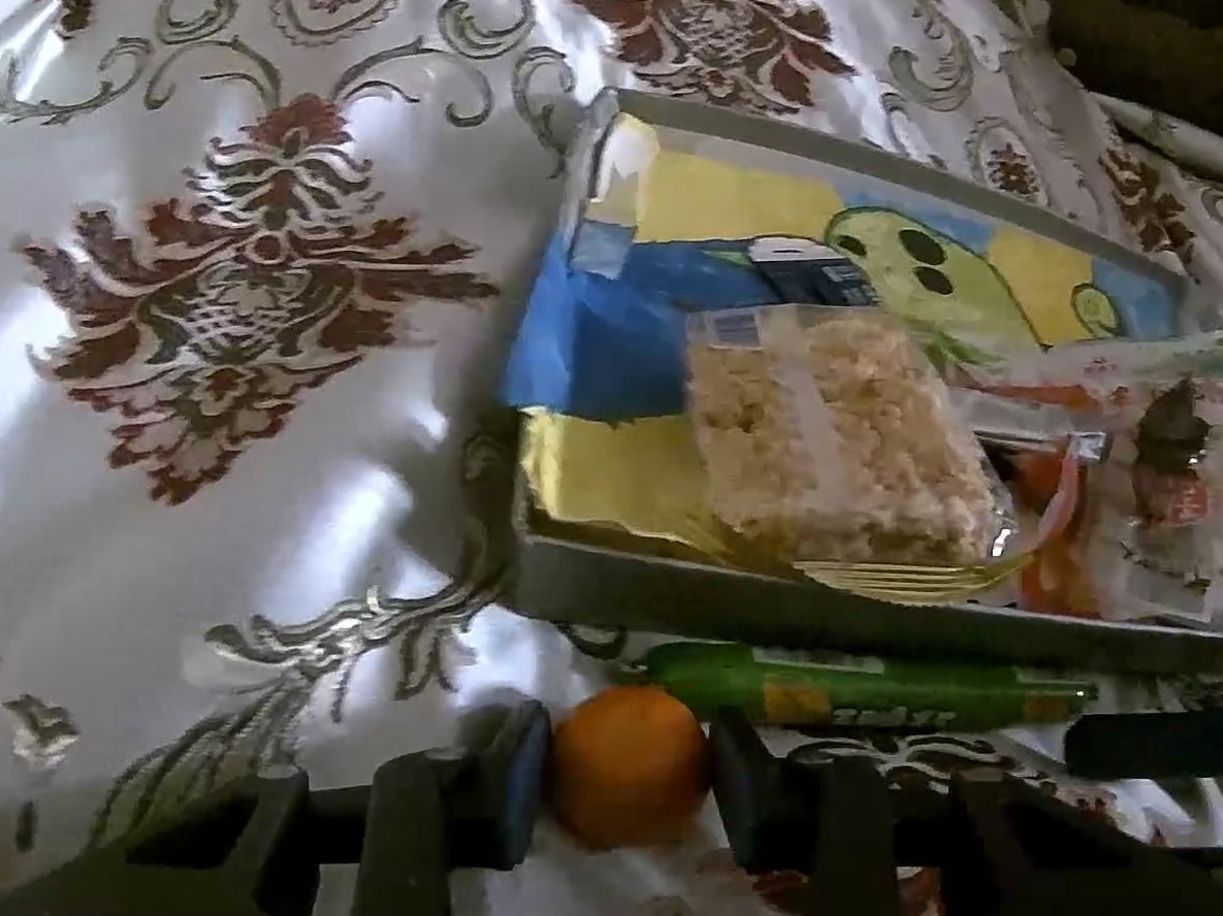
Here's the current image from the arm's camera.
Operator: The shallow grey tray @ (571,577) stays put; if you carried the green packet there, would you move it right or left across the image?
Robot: left
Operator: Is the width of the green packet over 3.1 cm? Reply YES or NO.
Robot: NO
